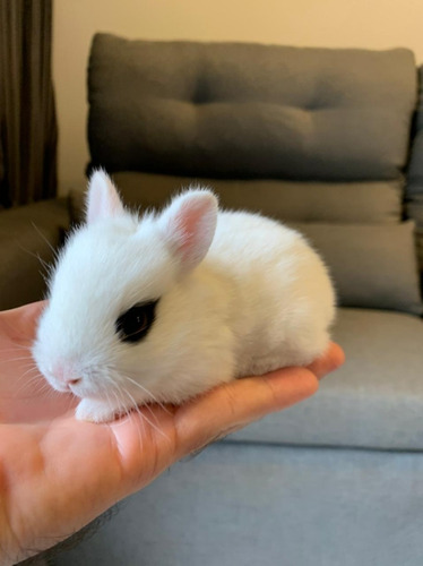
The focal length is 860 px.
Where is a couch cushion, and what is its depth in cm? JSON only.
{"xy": [249, 109], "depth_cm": 165.8}
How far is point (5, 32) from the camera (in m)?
1.62
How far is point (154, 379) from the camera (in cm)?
78.2
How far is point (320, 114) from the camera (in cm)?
168.5
